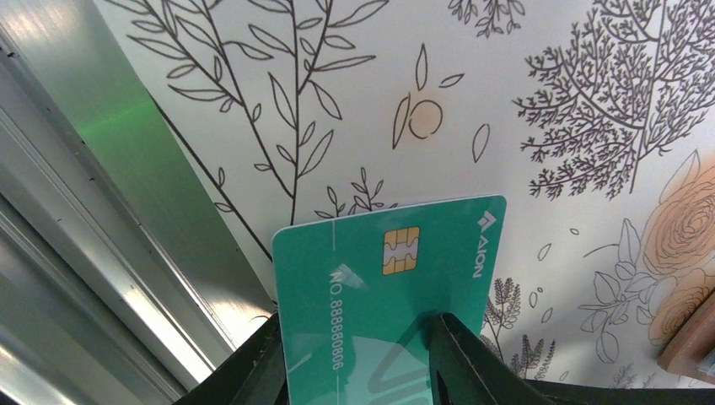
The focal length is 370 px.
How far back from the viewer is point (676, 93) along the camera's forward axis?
87 mm

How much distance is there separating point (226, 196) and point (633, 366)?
15.8cm

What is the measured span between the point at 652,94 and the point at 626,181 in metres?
0.02

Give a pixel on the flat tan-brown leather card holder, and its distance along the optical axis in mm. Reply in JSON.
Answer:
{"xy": [693, 342], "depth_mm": 131}

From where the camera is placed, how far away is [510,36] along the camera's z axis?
0.226 feet

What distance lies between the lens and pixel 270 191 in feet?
0.22

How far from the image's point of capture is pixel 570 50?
0.07 metres

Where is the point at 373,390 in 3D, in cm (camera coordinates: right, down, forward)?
(0.4, 5.0, 9.6)

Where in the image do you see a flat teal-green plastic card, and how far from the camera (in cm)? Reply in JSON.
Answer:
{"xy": [388, 261], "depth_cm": 8.0}

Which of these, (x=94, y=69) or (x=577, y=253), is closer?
(x=94, y=69)

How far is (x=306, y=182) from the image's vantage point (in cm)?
6.9

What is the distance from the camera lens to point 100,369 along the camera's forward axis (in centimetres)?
7.8

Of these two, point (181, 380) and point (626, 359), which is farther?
point (626, 359)

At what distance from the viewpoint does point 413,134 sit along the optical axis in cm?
7.2

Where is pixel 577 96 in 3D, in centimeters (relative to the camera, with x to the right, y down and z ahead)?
(4.8, -2.3, 7.9)

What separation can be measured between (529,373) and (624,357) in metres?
0.04

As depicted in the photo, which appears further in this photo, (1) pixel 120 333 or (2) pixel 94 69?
(1) pixel 120 333

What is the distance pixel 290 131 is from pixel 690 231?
125mm

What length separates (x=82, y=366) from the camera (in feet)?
0.25
